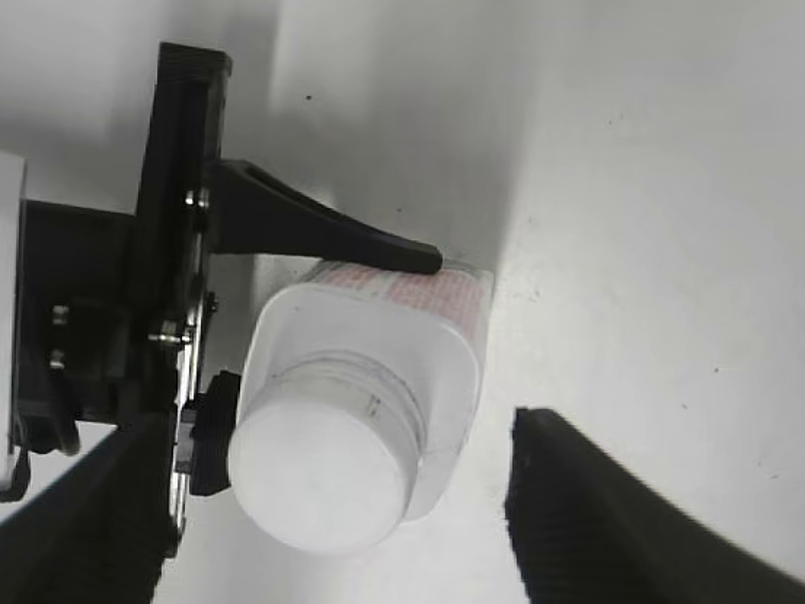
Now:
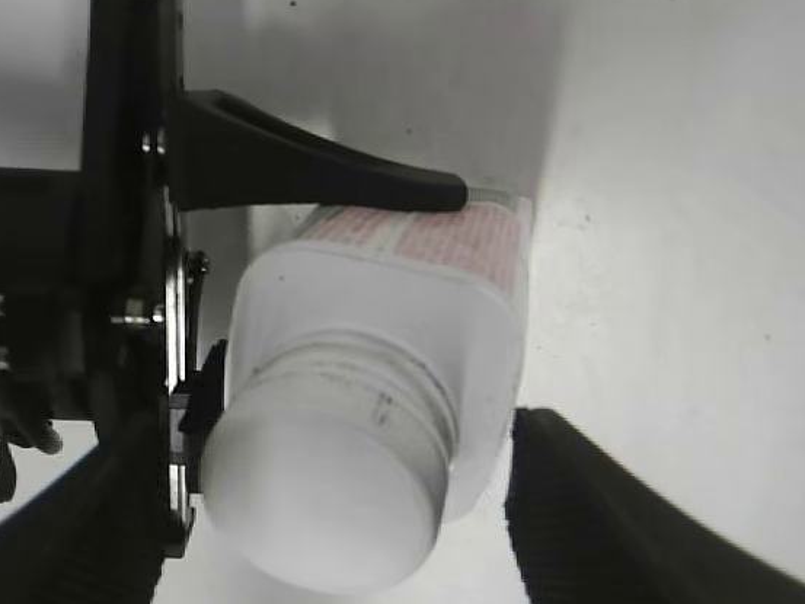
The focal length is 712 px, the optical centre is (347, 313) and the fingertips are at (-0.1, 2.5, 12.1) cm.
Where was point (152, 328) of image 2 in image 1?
[177, 348]
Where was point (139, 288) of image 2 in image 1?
[172, 314]
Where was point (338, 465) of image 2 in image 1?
[338, 445]
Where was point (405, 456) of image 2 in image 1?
[389, 442]
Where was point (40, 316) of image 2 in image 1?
[95, 326]
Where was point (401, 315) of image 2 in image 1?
[388, 343]
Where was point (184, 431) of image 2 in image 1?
[194, 438]
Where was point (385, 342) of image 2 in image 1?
[375, 362]
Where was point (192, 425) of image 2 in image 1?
[201, 433]
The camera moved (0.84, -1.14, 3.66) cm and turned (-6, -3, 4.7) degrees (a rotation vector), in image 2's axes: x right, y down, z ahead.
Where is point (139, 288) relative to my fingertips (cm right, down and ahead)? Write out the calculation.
Same point in image 1: (172, 314)
Lens distortion: small
Corrected for the turn = (172, 314) rotated by (6, 3, -4.7) degrees = (208, 252)
Parallax in x = 208 - 139 = 69 px
Pixels from centre = 208 - 347 = -139 px
Depth = (focal length * move right - pixels from centre * move ahead) / parallax = (712 * 0.84 - (-139) * 3.66) / 69 = (598.08 - (-508.74)) / 69 = 1106.82 / 69 = 16.0 cm
Right of the camera = (x - centre x) * depth / focal length = (139 - 347) * 16.0 / 712 = -4.7 cm
Down from the camera = (y - centre y) * depth / focal length = (288 - 313) * 16.0 / 712 = -0.6 cm
Offset = (right, down, depth) - fingertips = (-4.7, -0.6, 16.0) - (-0.1, 2.5, 12.1) = (-4.6, -3.1, 3.9) cm
Would the fingertips close on that exact spot? no
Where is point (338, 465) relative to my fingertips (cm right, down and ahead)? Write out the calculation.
Same point in image 1: (338, 445)
Lens distortion: small
Corrected for the turn = (338, 445) rotated by (6, 3, -4.7) degrees = (383, 368)
Parallax in y = 368 - 465 = -97 px
Pixels from centre = 368 - 313 = 55 px
Depth = (focal length * move down - pixels from centre * move ahead) / parallax = (712 * (-1.14) - 55 * 3.66) / (-97) = (-811.68 - 201.3) / (-97) = -1012.98 / (-97) = 10.4 cm
Right of the camera = (x - centre x) * depth / focal length = (338 - 347) * 10.4 / 712 = -0.1 cm
Down from the camera = (y - centre y) * depth / focal length = (465 - 313) * 10.4 / 712 = 2.2 cm
Offset = (right, down, depth) - fingertips = (-0.1, 2.2, 10.4) - (-0.1, 2.5, 12.1) = (0.0, -0.3, -1.7) cm
Would the fingertips close on that exact spot? maybe
